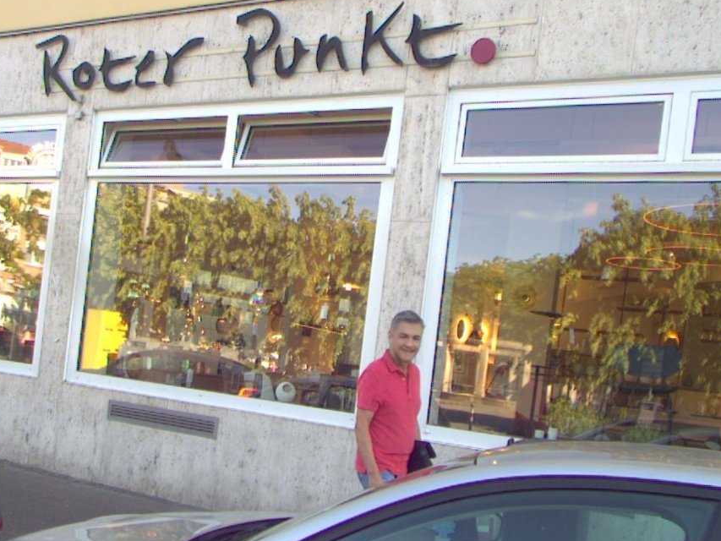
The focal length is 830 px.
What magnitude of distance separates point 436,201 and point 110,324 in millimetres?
3764

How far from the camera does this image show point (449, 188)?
21.7 ft

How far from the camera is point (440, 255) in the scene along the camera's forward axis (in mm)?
6568

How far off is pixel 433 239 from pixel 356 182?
828mm

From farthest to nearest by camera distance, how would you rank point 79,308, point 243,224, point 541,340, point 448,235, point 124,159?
point 243,224, point 541,340, point 124,159, point 79,308, point 448,235

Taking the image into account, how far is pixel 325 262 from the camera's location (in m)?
12.8

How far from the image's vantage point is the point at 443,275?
257 inches

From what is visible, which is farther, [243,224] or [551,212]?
[243,224]

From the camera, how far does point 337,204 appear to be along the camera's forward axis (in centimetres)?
1303

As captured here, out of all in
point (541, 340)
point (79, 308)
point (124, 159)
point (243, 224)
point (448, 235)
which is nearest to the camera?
point (448, 235)

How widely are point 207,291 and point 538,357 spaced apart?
1967 cm

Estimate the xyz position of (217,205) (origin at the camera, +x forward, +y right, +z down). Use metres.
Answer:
(15.23, -2.62, -1.13)

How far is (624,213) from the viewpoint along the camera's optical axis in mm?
9977

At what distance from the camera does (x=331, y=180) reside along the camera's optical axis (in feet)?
23.1

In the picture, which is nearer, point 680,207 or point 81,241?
point 680,207

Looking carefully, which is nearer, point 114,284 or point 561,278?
point 114,284

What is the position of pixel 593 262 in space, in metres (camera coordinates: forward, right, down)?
(15.21, 3.99, -0.09)

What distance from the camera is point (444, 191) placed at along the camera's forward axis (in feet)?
21.8

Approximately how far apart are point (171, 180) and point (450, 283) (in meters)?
2.77

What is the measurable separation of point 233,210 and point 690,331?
8.32 m

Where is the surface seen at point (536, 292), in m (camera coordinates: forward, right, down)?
(11.69, 2.33, 0.31)

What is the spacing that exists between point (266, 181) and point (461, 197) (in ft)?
5.45

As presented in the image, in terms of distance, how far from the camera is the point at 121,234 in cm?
852
